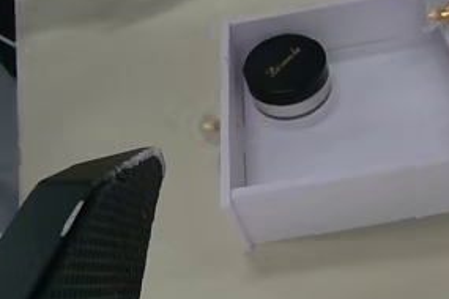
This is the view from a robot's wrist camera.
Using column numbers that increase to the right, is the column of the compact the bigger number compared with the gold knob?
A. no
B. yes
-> A
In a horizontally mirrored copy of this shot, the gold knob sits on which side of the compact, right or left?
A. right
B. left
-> B
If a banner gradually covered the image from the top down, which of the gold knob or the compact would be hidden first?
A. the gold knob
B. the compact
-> A
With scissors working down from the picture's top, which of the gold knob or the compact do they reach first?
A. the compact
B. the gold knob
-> B
